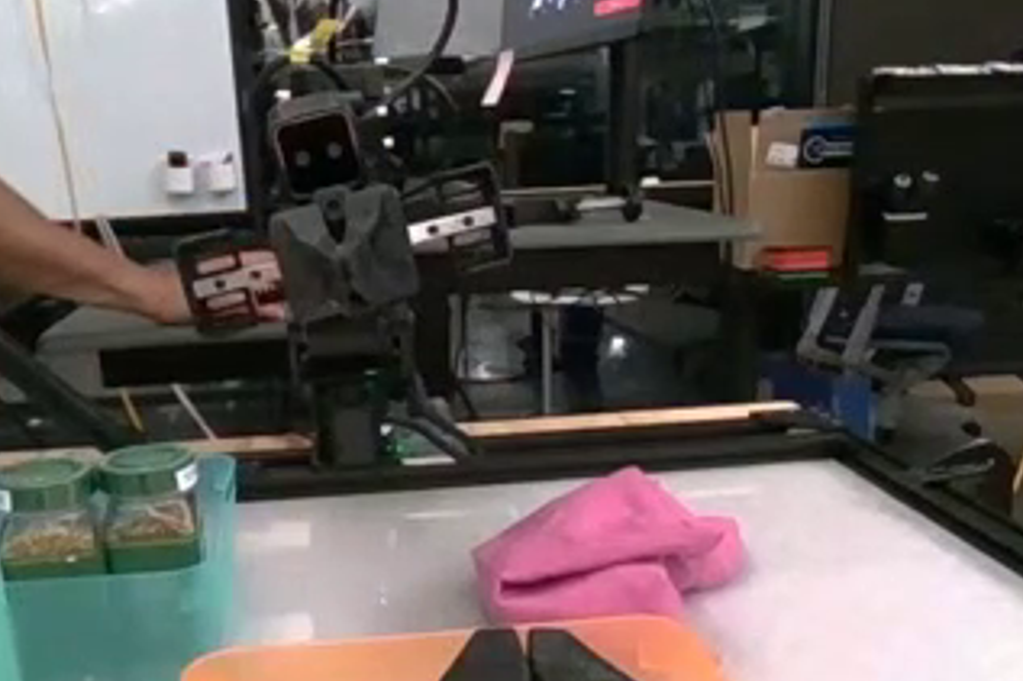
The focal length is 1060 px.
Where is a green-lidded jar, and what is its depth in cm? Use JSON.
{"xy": [150, 472], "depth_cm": 47.5}
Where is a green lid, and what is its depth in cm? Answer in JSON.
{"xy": [50, 485], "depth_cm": 46.0}
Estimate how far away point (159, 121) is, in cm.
288.6
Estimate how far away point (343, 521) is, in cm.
71.0
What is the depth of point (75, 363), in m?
1.09
